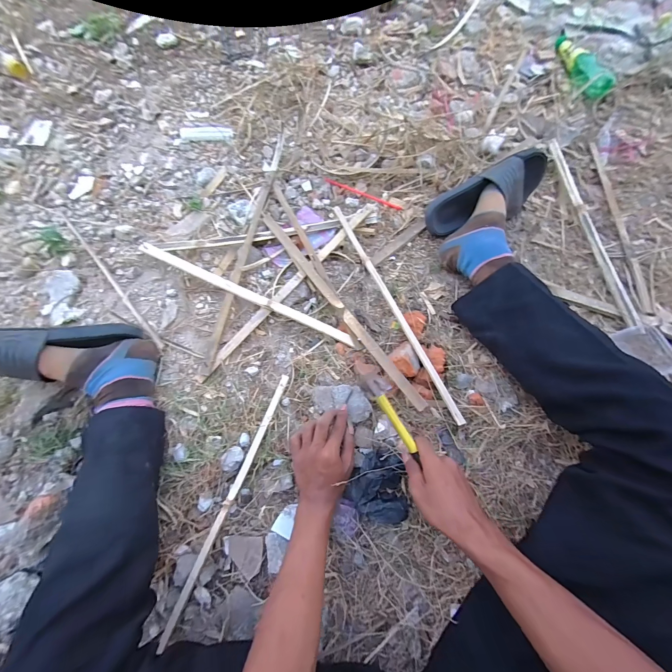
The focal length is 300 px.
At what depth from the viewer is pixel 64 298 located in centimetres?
63.5

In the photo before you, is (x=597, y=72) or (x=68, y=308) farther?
(x=597, y=72)

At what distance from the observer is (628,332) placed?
20.28 inches

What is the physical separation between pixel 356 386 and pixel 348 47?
992 millimetres

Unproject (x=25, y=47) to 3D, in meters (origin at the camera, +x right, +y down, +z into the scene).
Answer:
(-0.937, -0.870, 0.906)

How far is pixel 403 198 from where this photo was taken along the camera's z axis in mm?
694

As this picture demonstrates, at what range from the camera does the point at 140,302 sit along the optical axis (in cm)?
63.1

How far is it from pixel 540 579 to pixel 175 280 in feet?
2.464

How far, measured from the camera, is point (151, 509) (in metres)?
0.431

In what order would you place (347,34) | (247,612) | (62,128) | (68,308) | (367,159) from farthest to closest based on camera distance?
(347,34) → (62,128) → (367,159) → (68,308) → (247,612)

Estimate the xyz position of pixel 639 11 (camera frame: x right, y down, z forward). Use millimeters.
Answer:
(884, -946, 875)

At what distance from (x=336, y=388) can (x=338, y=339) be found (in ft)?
0.320

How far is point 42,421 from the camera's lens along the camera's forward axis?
1.728 ft

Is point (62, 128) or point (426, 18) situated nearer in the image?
point (62, 128)

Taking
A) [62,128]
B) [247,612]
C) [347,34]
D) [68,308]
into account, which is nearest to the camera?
[247,612]

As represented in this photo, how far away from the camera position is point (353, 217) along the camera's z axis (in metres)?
0.656

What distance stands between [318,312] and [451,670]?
52.2 centimetres

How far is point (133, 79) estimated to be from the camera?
873 mm

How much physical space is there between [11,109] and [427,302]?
1266mm

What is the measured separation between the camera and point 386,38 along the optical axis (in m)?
0.887

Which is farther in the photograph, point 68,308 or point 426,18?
point 426,18

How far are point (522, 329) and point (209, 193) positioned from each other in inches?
29.16

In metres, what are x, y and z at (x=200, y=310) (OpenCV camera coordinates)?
(-0.281, -0.052, 0.621)
